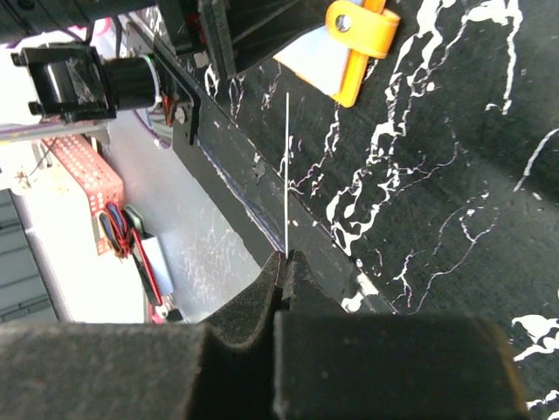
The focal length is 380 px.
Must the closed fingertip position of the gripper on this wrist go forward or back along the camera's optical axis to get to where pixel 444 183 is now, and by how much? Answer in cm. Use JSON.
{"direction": "forward", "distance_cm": 6.5}

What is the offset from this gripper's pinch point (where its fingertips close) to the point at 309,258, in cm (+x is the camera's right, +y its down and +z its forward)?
(2.5, 2.5, 19.8)

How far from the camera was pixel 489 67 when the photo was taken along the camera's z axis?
177mm

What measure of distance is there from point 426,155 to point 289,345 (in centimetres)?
21.0

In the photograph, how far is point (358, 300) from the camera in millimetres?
307

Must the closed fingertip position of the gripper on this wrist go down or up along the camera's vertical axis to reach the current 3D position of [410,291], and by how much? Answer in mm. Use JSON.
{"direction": "down", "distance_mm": 38}

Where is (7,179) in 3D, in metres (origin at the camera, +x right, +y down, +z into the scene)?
(-0.912, -0.101, 1.333)

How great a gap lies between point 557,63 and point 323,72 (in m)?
0.14

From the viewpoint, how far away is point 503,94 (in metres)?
0.17

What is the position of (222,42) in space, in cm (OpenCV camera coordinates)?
(-2.8, -8.2, 18.8)

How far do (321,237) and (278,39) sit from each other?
165 mm

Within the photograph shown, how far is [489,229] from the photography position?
7.86 inches

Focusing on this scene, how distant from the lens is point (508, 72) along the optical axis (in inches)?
6.72

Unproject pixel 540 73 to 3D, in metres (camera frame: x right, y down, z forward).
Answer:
(0.117, -0.061, 0.160)

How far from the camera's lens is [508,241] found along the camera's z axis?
19.2cm

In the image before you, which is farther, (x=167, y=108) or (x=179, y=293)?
(x=179, y=293)

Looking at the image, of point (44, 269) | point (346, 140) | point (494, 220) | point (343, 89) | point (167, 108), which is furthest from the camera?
point (44, 269)

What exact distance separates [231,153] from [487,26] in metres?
0.28

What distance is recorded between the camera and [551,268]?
178 millimetres

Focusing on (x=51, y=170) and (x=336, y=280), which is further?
(x=51, y=170)

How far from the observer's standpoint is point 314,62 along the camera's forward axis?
258 millimetres

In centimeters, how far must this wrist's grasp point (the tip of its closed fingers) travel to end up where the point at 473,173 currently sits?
12.0

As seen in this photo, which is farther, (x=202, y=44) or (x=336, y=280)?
(x=336, y=280)

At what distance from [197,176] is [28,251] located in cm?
240.7

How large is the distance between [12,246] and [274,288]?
2.83 m

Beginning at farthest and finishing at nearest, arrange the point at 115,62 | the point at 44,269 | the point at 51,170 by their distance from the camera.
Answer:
the point at 44,269 → the point at 51,170 → the point at 115,62

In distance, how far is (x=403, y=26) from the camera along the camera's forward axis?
0.21 meters
